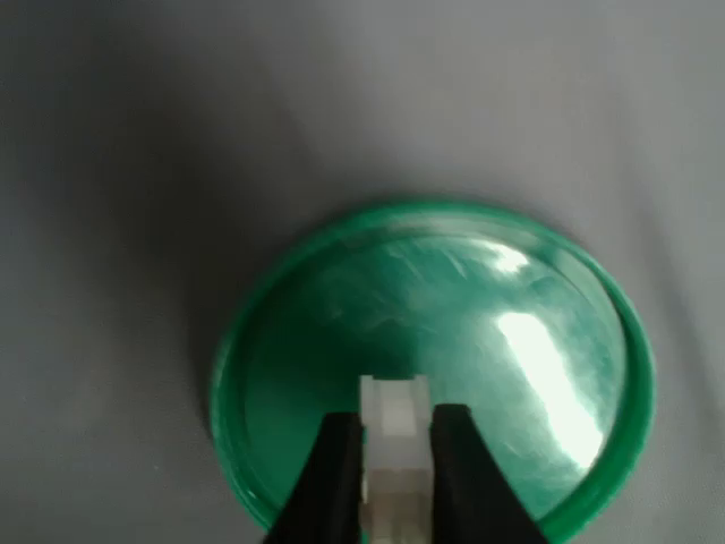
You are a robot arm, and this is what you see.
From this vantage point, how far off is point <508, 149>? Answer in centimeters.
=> 12.7 centimetres
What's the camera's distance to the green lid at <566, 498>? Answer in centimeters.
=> 15.3 centimetres
